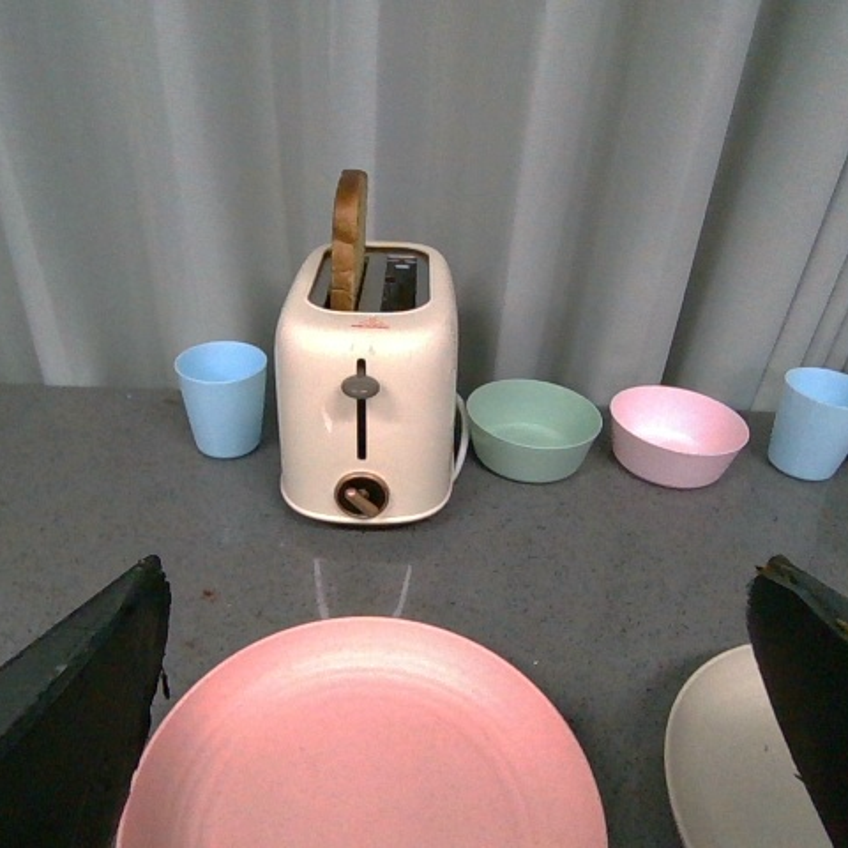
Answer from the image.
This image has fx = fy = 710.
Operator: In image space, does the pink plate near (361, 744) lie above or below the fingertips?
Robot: Below.
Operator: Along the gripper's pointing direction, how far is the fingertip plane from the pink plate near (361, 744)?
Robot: 175 mm.
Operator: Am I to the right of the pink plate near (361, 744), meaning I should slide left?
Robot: Yes.
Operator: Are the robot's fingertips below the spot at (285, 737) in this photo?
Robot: No.
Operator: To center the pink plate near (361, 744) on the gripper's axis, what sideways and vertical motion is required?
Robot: Left by 27 mm, down by 275 mm.
